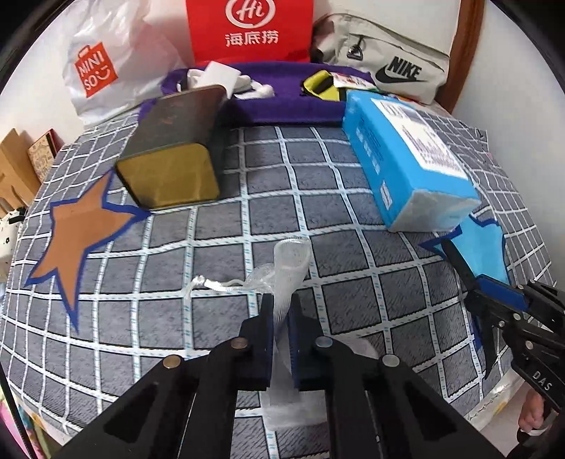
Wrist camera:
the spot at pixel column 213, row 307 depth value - 5.1 inches
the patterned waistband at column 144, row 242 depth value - no patterned waistband visible
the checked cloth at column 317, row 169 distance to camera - 7.6 inches
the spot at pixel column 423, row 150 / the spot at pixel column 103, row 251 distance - 11.2 inches
